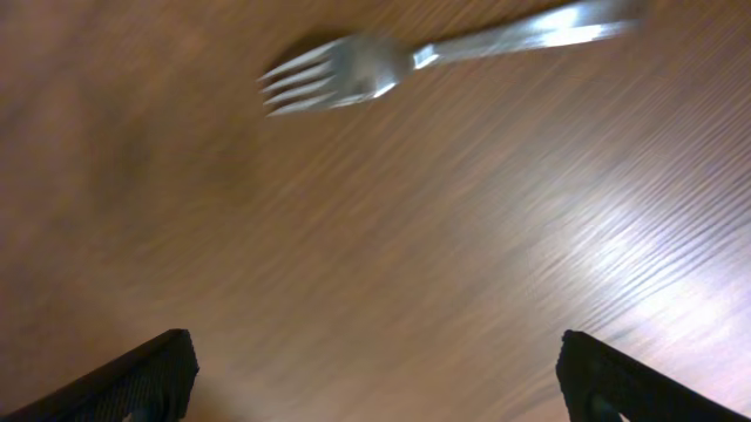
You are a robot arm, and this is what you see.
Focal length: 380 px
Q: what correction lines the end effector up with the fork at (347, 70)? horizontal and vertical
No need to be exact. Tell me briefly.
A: Shift 12 mm to the left and 57 mm up.
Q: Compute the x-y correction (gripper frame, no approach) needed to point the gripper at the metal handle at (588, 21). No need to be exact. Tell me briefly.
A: Translate 104 mm to the right and 78 mm up.
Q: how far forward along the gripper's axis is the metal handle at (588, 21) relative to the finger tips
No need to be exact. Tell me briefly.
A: 133 mm forward.
